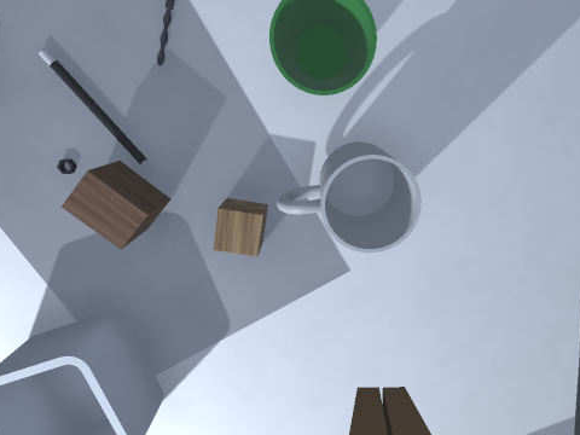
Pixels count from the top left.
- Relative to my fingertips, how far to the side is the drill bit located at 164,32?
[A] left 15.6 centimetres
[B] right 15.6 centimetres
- [A]
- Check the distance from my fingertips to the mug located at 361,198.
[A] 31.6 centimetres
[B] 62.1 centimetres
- [A]
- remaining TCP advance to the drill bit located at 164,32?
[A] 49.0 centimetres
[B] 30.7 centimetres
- [B]
